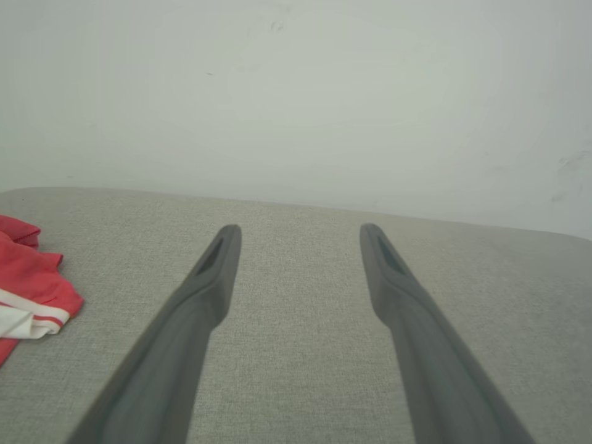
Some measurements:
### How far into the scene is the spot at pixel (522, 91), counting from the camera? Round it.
It's about 58 centimeters away.

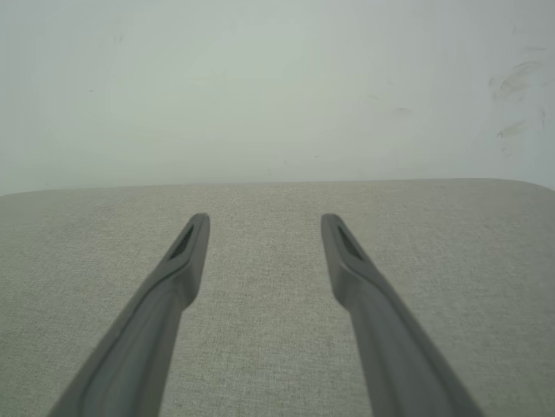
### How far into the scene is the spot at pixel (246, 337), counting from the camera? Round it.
It's about 24 centimeters away.

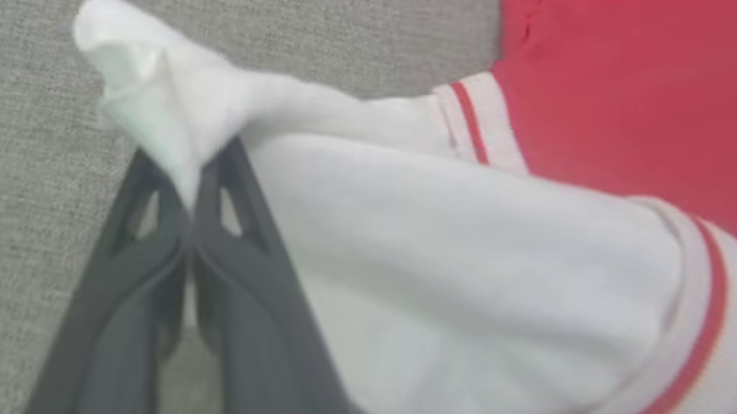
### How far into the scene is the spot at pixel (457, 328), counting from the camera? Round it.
It's about 12 centimeters away.

